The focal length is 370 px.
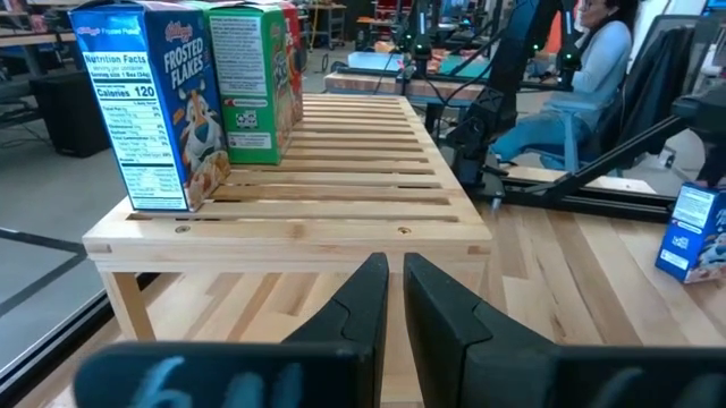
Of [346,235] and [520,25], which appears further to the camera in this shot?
[520,25]

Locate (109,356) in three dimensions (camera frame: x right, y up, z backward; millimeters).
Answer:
(-24, -14, -35)

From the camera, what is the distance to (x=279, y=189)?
0.280 metres

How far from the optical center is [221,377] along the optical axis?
3.5cm

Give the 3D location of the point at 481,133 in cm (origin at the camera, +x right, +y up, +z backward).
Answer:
(18.5, 11.8, -58.5)

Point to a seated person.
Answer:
[584, 68]

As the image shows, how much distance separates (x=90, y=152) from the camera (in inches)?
114.08

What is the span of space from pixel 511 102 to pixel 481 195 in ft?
0.520

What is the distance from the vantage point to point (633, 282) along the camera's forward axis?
1.521ft

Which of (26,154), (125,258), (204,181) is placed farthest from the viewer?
(26,154)

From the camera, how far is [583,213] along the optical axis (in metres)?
0.619

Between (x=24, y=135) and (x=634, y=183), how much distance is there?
430.6cm

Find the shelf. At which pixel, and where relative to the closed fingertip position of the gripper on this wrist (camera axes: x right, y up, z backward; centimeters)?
[340, 247], offset (-2.5, -0.6, -11.7)

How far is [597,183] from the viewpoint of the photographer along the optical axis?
2.351 feet

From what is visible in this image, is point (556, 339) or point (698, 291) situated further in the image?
point (698, 291)

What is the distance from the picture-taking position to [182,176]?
8.78 inches

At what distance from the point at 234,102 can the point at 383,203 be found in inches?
5.52

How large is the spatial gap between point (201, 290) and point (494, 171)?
0.522 m

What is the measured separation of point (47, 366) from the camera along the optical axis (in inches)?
12.58
